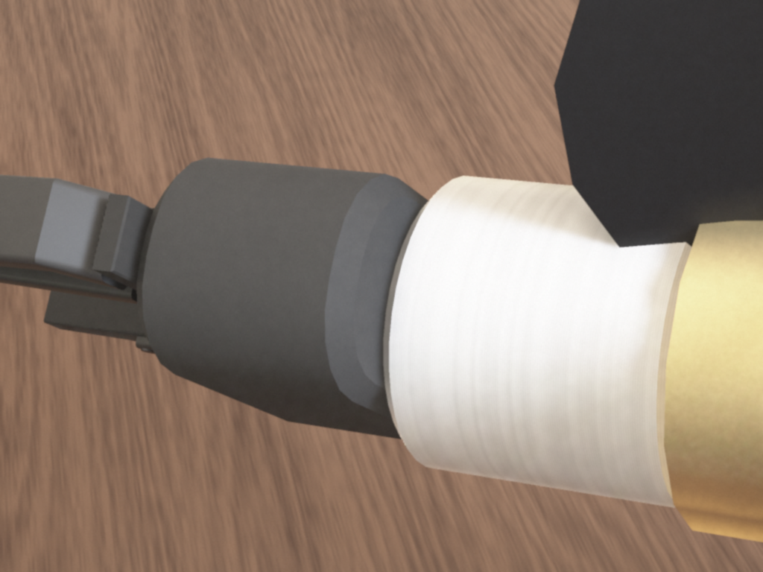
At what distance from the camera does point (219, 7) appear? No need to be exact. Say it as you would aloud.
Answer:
one hundred twenty-five centimetres
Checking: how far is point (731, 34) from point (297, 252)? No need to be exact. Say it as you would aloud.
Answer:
ten centimetres
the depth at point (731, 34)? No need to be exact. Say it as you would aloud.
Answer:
thirty-nine centimetres
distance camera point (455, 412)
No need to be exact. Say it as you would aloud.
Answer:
forty-three centimetres
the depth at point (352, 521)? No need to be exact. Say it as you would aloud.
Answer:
seventy-six centimetres
